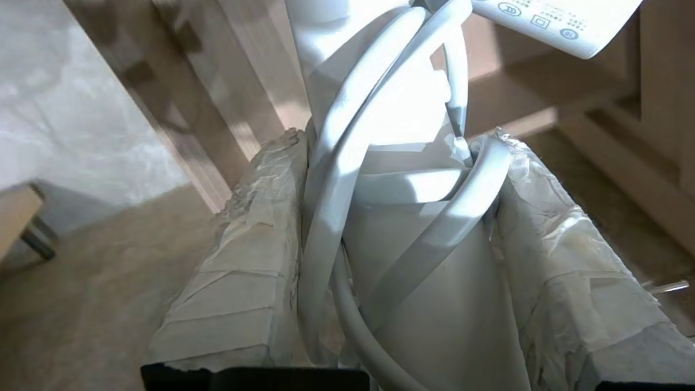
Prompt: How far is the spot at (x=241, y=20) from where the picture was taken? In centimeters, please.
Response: 46.4

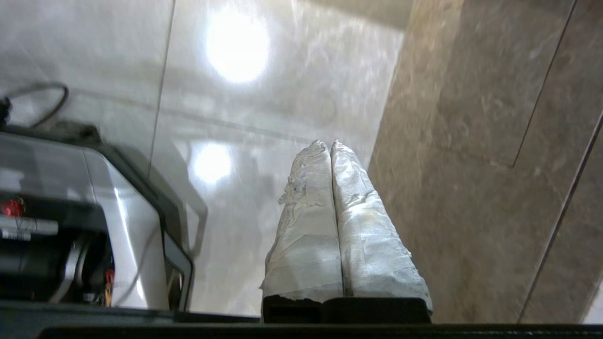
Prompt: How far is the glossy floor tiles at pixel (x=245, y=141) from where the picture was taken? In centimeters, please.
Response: 73.0

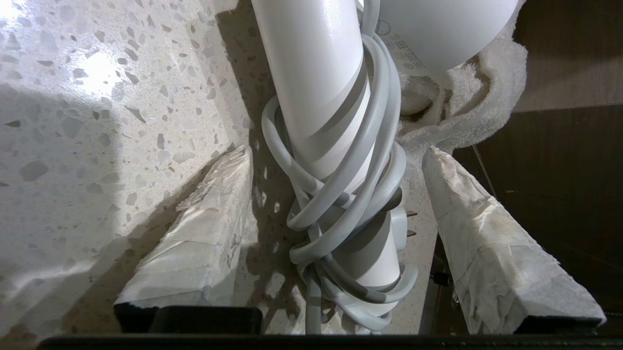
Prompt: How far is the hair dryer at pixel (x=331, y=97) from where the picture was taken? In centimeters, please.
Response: 11.2

